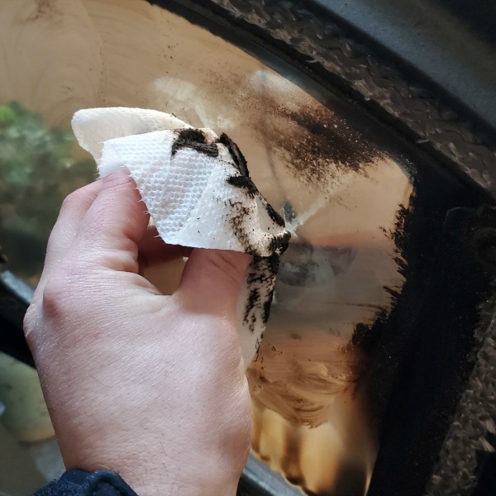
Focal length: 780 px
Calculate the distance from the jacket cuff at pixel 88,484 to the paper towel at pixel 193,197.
146 millimeters
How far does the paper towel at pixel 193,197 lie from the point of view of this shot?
395 millimeters
